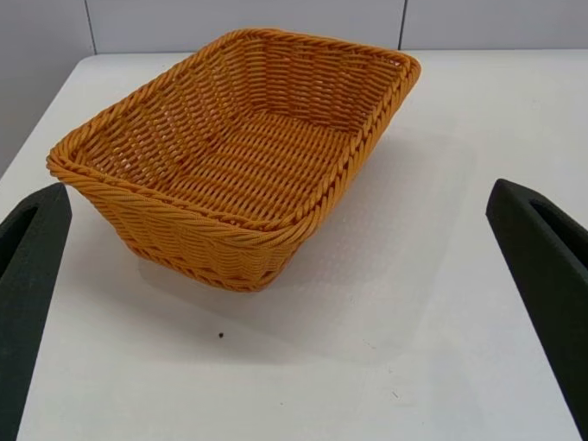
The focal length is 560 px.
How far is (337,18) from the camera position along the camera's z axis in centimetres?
68.8

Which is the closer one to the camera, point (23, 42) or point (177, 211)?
point (177, 211)

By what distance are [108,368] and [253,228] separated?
0.131 metres

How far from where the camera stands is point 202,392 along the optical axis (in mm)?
331

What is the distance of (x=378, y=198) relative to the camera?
1.585ft

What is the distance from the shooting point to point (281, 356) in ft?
1.163

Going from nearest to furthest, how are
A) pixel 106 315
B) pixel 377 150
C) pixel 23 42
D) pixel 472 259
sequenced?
1. pixel 106 315
2. pixel 472 259
3. pixel 377 150
4. pixel 23 42

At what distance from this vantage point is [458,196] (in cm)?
49.3

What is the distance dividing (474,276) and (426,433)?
13.9 centimetres

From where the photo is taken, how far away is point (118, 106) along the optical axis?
1.374ft

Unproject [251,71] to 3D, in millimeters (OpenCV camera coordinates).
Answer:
(-44, -151, 561)

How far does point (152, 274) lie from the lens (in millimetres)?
402

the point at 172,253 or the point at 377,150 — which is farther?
the point at 377,150

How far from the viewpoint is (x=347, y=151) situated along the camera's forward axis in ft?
1.237

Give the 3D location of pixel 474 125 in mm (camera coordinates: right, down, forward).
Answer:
(181, -97, 584)

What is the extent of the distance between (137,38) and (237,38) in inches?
8.20

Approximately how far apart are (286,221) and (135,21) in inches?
18.41

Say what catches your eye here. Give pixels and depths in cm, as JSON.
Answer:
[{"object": "orange-tan basket", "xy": [239, 154], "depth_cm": 52.0}]
